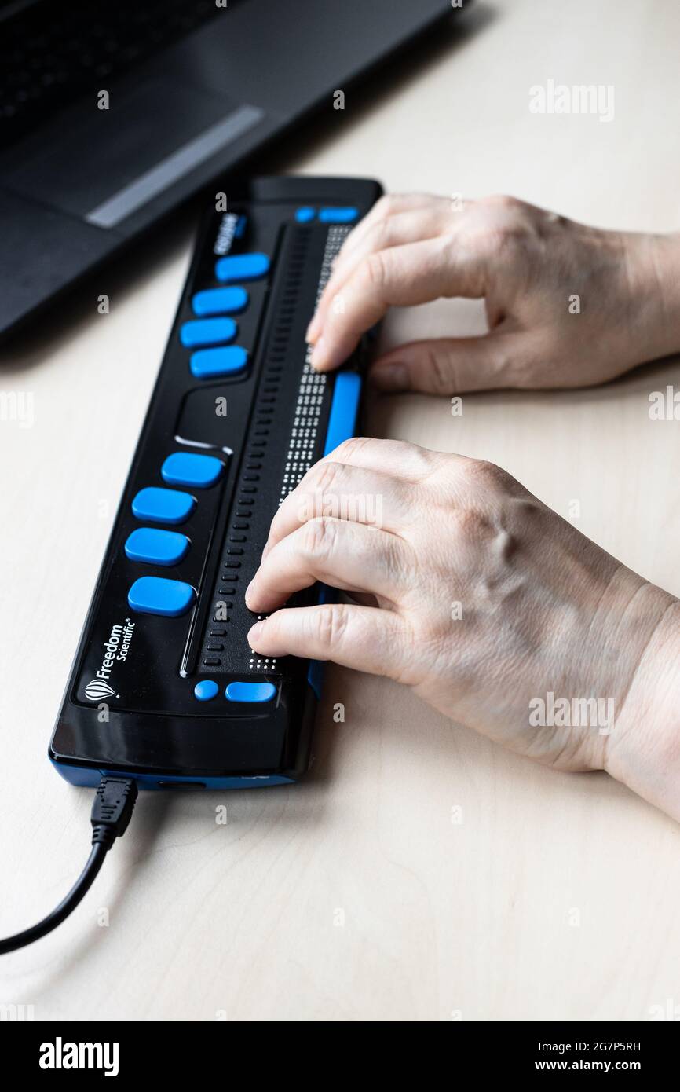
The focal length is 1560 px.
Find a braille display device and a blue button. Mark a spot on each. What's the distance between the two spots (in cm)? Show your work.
Braille display device: at (216, 510), depth: about 64.2 cm
Blue button: at (343, 409), depth: about 68.0 cm
Offset in the image plane: about 6.8 cm
Depth offset = 68.0 - 64.2 = 3.8 cm
Straight-line distance = sqrt(offset in the image plane^2 + depth offset^2) = sqrt(6.8^2 + 3.8^2) = 7.8 cm
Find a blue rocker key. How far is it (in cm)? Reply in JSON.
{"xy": [161, 596], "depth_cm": 61.1}
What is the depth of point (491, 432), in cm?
69.2
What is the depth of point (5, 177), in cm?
79.4
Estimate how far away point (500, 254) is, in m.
0.689
